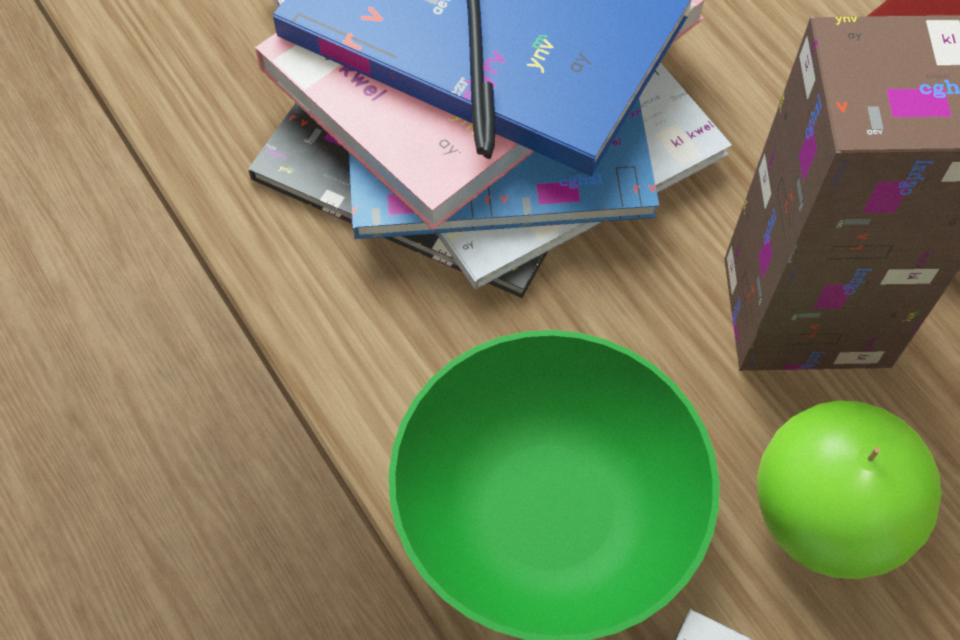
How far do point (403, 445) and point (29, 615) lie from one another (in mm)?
1112

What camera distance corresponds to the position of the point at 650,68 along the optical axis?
25.56 inches

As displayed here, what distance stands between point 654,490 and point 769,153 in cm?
16.2

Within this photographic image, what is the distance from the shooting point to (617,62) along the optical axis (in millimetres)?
635

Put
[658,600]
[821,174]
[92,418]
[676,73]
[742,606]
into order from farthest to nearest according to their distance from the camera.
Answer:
[92,418]
[676,73]
[742,606]
[658,600]
[821,174]

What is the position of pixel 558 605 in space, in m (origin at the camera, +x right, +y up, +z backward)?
(0.035, -0.127, -0.561)

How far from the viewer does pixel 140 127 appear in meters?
0.695

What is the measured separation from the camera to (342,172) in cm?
67.0

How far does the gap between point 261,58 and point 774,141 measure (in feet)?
0.903

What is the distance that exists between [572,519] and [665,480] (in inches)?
1.84

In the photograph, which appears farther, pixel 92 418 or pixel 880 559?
pixel 92 418

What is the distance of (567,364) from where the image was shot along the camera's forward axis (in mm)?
599

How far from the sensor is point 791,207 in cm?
52.7

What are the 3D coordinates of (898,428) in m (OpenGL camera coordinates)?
(0.180, -0.047, -0.543)

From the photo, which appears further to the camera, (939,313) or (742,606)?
(939,313)

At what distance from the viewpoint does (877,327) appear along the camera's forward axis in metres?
0.590

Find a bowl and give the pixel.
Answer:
(554, 486)

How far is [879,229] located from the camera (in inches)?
20.20
